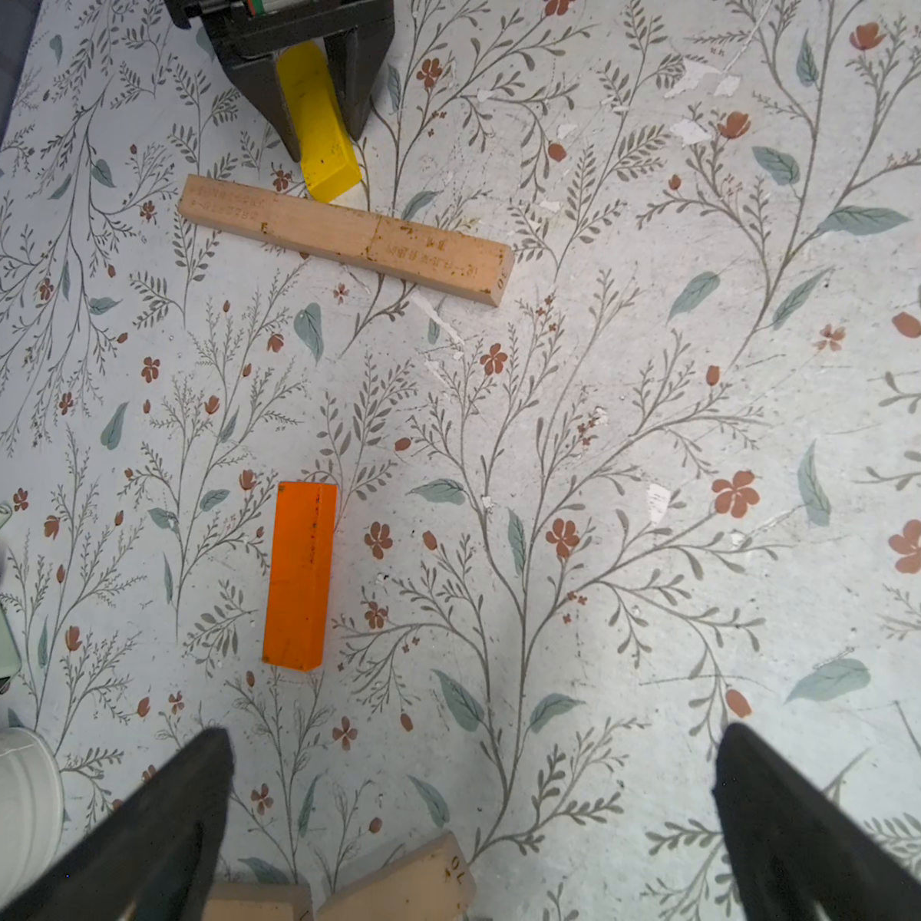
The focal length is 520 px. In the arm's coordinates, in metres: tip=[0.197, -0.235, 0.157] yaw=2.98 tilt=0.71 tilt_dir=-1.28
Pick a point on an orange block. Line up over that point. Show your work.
Orange block: pixel (302, 585)
Spot straight below the gripper: (584, 629)
Offset right in the picture: about -0.139 m
Offset up in the picture: about 0.016 m
Picture right, in the arm's axes = (cos(yaw), sin(yaw)) = (cos(2.98), sin(2.98)) = (-0.987, 0.161)
Picture up, in the arm's axes = (-sin(yaw), cos(yaw)) = (-0.161, -0.987)
Move = offset right * picture right + offset up * picture up = -0.139 * (-0.987, 0.161) + 0.016 * (-0.161, -0.987) = (0.135, -0.038) m
Goal = tip + move = (0.197, -0.235) + (0.135, -0.038) = (0.332, -0.273) m
Distance to move = sqrt(0.135^2 + (-0.038)^2) = 0.140 m
Lined up to begin with (within 0.02 m)? 0.140 >= 0.02, so no
